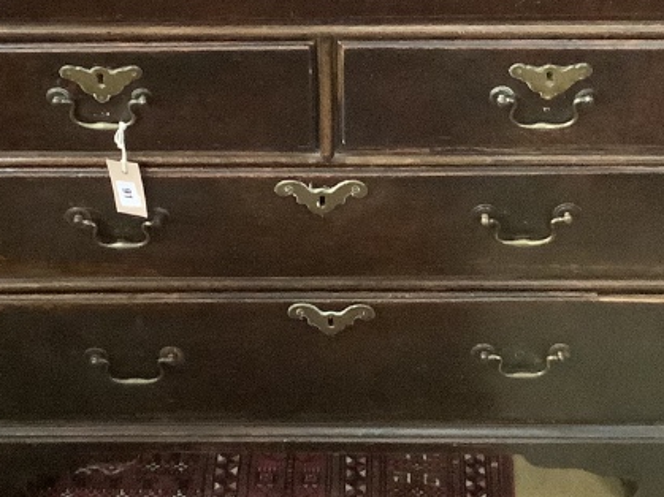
1. I need the length of the paper price tag. Measure in m.
Approximately 0.10 m
2. Report the depth value at the paper price tag. Measure in m.
Approximately 2.14 m
3. Find the true width of the paper price tag. Measure in m.
Approximately 0.03 m
